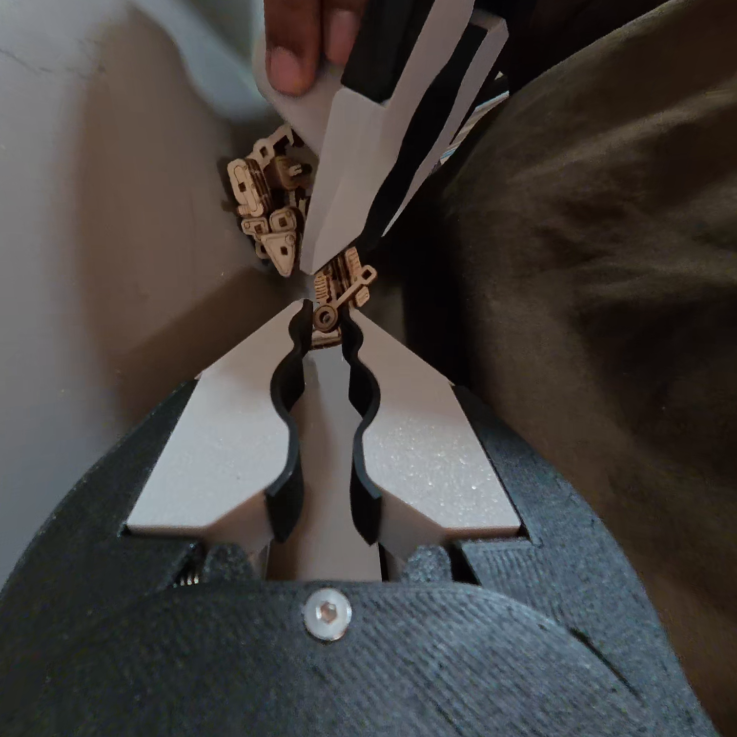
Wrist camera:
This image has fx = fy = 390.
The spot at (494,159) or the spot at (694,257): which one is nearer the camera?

the spot at (694,257)

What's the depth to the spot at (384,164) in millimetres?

about 119 millimeters

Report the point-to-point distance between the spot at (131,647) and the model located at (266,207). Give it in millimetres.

about 138 millimeters

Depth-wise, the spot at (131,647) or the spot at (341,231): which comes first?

the spot at (131,647)

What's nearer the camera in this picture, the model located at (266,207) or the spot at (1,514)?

the spot at (1,514)

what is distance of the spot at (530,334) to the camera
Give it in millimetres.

about 229 millimeters

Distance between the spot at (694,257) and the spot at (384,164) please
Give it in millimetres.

about 206 millimeters

